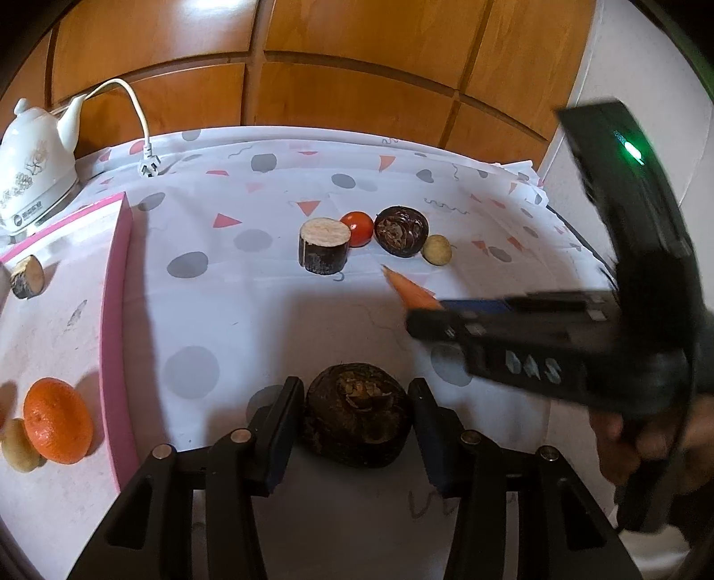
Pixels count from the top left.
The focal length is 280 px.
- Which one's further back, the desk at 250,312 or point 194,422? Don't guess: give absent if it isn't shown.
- The desk at 250,312.
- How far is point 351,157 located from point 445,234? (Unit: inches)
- 6.3 inches.
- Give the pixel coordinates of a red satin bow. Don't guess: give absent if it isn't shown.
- absent
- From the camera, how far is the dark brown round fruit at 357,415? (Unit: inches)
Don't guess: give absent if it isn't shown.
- 3.8 inches.
